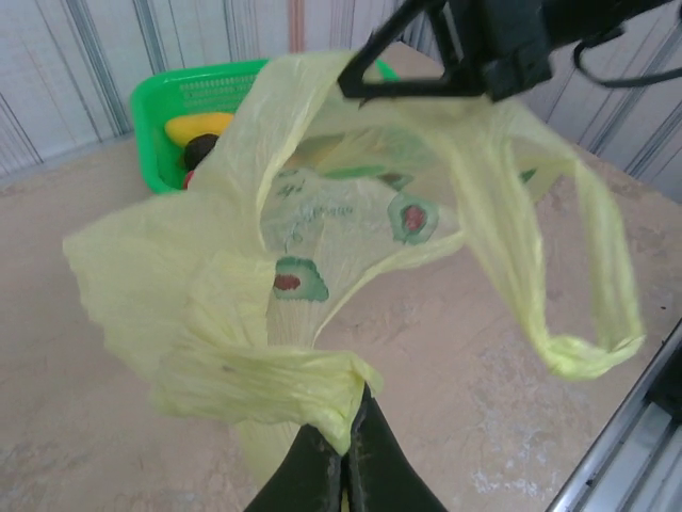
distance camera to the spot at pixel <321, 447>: 68 millimetres
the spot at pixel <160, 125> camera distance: 579 millimetres
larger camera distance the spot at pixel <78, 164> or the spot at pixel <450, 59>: the spot at pixel <78, 164>
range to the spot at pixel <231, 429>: 393 millimetres
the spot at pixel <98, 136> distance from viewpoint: 647 millimetres
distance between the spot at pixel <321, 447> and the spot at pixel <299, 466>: 6 millimetres
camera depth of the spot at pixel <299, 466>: 62 millimetres
